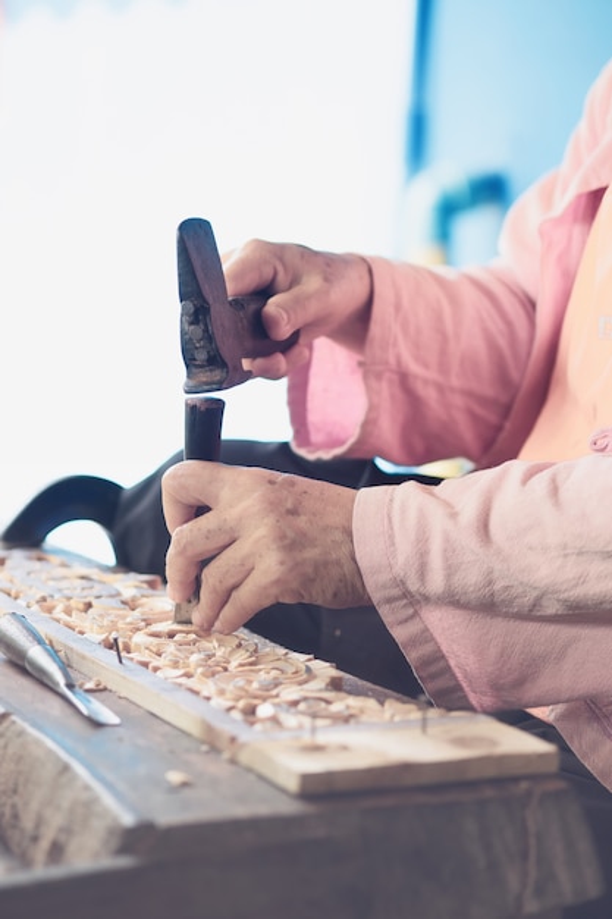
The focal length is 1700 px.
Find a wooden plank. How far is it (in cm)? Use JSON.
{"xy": [398, 755], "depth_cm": 96.0}
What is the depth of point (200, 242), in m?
1.254
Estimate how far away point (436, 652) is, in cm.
116.4
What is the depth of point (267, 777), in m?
0.954
